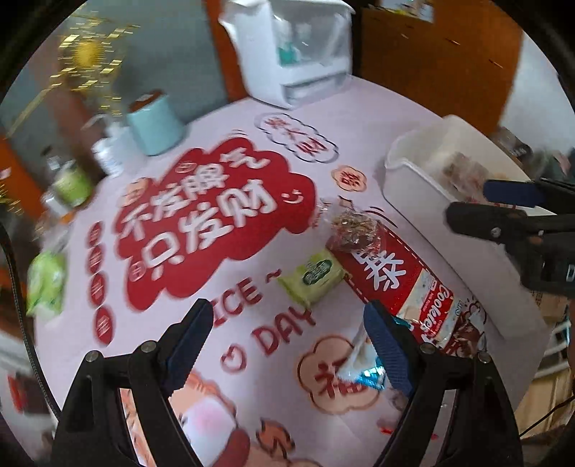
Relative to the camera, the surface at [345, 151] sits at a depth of 34.6 cm.
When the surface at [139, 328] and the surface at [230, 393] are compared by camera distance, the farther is the surface at [139, 328].
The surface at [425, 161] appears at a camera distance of 30.7 cm.
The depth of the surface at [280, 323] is 22.2 cm.
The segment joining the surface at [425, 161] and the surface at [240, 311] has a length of 36.9 cm.
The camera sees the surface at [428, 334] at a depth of 18.5 cm.
